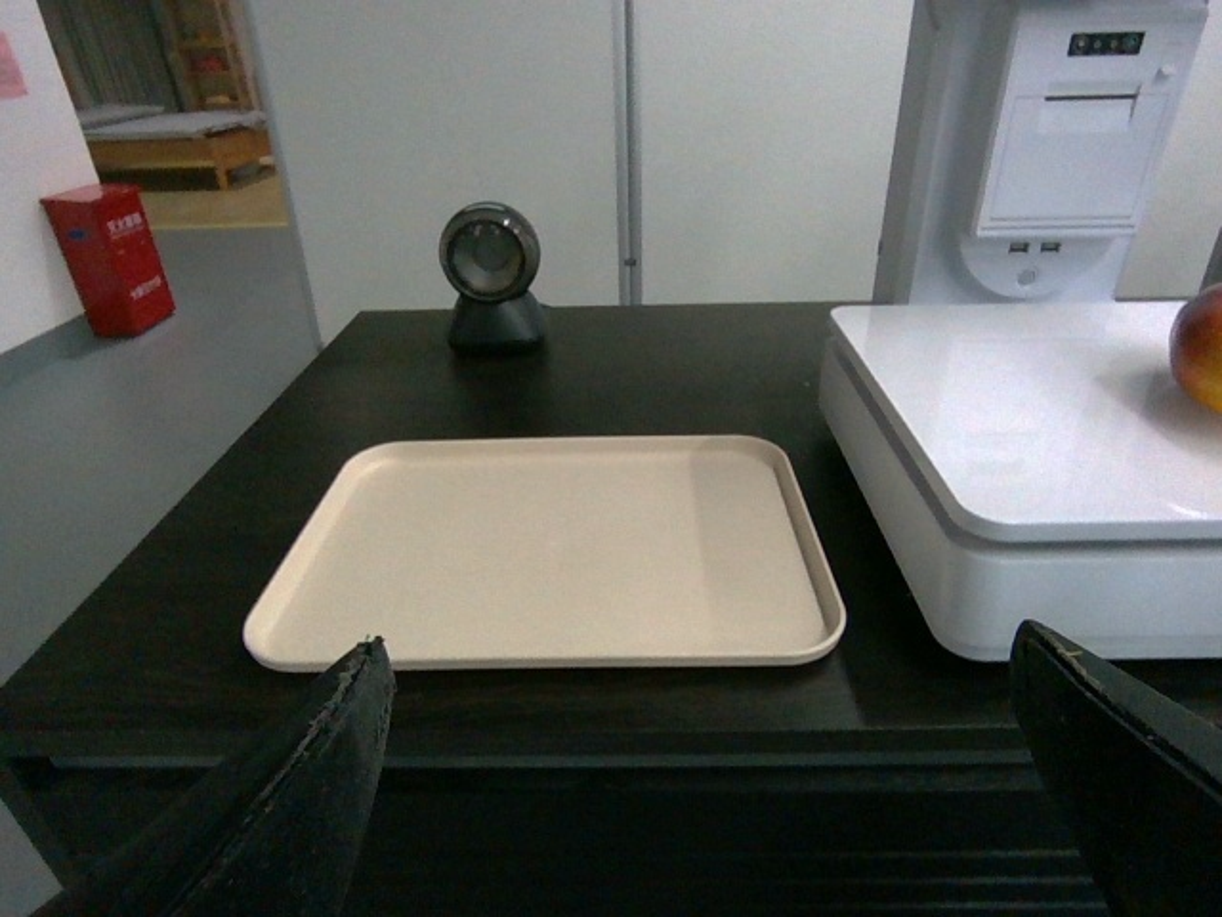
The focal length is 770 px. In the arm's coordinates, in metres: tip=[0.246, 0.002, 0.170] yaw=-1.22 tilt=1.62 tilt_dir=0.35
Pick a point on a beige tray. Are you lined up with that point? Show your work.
Beige tray: at (638, 549)
Spot straight below the gripper: below the picture
Gap right in the picture ≈ -0.002 m
Gap up in the picture ≈ 0.304 m
Picture right, in the arm's axes = (cos(yaw), sin(yaw)) = (cos(-1.22), sin(-1.22)) = (0.344, -0.939)
Picture up, in the arm's axes = (-sin(yaw), cos(yaw)) = (0.939, 0.344)
Move = gap right * picture right + gap up * picture up = -0.002 * (0.344, -0.939) + 0.304 * (0.939, 0.344) = (0.285, 0.106) m
New position = tip + move = (0.246, 0.002) + (0.285, 0.106) = (0.531, 0.108) m
Distance to move = sqrt(0.285^2 + 0.106^2) = 0.304 m
Lined up (within 0.02 m)? 0.304 >= 0.02, so no
